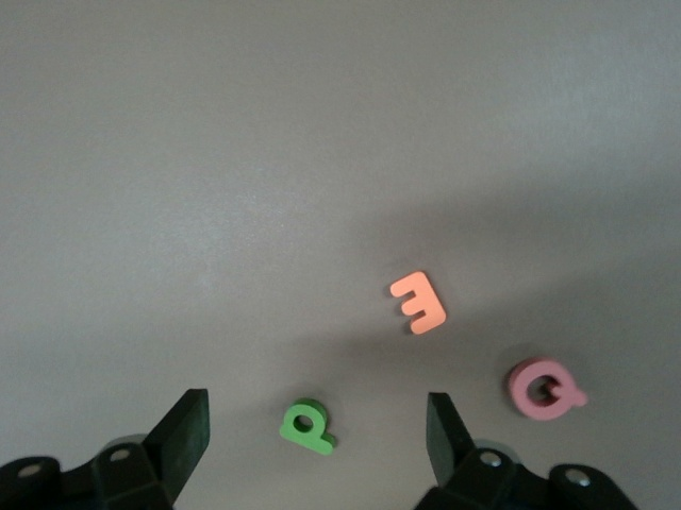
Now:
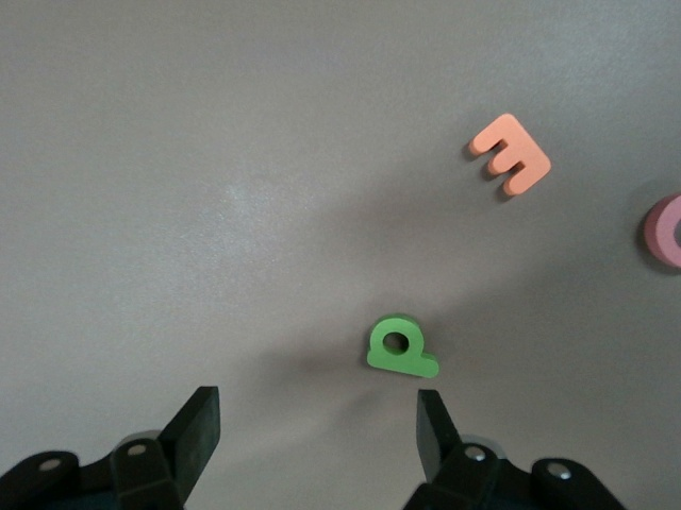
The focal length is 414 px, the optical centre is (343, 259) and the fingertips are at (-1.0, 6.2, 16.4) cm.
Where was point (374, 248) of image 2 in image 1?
[303, 346]
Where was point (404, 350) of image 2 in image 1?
[308, 430]
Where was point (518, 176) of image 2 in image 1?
[420, 321]
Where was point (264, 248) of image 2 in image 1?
[217, 328]
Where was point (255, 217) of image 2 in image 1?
[215, 303]
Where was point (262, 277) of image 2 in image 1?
[210, 350]
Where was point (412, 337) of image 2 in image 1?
[316, 422]
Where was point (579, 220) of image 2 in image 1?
[462, 361]
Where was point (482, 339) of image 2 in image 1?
[371, 433]
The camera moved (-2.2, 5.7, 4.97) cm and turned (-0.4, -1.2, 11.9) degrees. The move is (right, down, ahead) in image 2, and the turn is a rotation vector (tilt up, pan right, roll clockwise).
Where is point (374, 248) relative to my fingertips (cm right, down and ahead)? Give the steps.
Same point in image 1: (303, 346)
Lens distortion: small
Corrected for the turn = (303, 346) rotated by (0.4, 1.2, -11.9) degrees = (330, 348)
Parallax in y = 348 - 248 = 100 px
Pixels from centre = 348 - 259 = 89 px
Depth = (focal length * move down - pixels from centre * move ahead) / parallax = (414 * 5.7 - 89 * 4.97) / 100 = (2359.8 - 442.33) / 100 = 1917.47 / 100 = 19.2 cm
Right of the camera = (x - centre x) * depth / focal length = (374 - 343) * 19.2 / 414 = 1.4 cm
Down from the camera = (y - centre y) * depth / focal length = (248 - 259) * 19.2 / 414 = -0.5 cm
Offset = (right, down, depth) - fingertips = (1.4, -0.5, 19.2) - (-1.0, 6.2, 16.4) = (2.4, -6.7, 2.8) cm
Would closing now pinch that exact spot? no
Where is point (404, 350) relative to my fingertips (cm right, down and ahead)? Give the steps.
Same point in image 1: (308, 430)
Lens distortion: small
Corrected for the turn = (308, 430) rotated by (0.4, 1.2, -11.9) degrees = (352, 429)
Parallax in y = 429 - 350 = 79 px
Pixels from centre = 429 - 259 = 170 px
Depth = (focal length * move down - pixels from centre * move ahead) / parallax = (414 * 5.7 - 170 * 4.97) / 79 = (2359.8 - 844.9) / 79 = 1514.9 / 79 = 19.2 cm
Right of the camera = (x - centre x) * depth / focal length = (404 - 343) * 19.2 / 414 = 2.8 cm
Down from the camera = (y - centre y) * depth / focal length = (350 - 259) * 19.2 / 414 = 4.2 cm
Offset = (right, down, depth) - fingertips = (2.8, 4.2, 19.2) - (-1.0, 6.2, 16.4) = (3.8, -2.0, 2.8) cm
Would closing now pinch that exact spot? no
